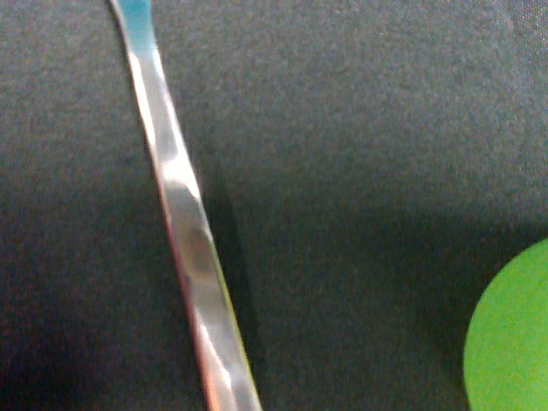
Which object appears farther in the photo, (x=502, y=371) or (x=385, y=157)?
(x=385, y=157)

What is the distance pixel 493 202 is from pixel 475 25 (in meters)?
0.040

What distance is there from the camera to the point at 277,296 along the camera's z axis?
0.117m

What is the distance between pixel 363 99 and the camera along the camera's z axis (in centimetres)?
11.7

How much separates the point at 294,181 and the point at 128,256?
0.041 m

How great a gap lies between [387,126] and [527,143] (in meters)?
0.031

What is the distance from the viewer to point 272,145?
11.7 cm

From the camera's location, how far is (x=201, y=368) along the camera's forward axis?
11.8cm

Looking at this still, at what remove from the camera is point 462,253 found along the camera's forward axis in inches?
4.59

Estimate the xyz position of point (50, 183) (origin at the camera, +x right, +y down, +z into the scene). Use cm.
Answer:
(-5.1, -0.5, 11.8)

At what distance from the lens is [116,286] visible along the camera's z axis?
0.388 feet

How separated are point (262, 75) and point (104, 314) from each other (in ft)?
0.212

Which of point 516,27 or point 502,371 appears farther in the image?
point 516,27

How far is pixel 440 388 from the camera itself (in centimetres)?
11.7

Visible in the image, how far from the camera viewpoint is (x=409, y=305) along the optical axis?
0.384ft

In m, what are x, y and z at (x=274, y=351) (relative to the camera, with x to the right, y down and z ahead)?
(0.000, 0.033, 0.117)

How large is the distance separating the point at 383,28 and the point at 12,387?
0.116 metres

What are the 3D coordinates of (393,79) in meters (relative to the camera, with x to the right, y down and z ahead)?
(0.026, -0.028, 0.117)

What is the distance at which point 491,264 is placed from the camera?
0.382 feet

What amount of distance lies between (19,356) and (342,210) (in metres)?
0.080

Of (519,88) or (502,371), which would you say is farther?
(519,88)
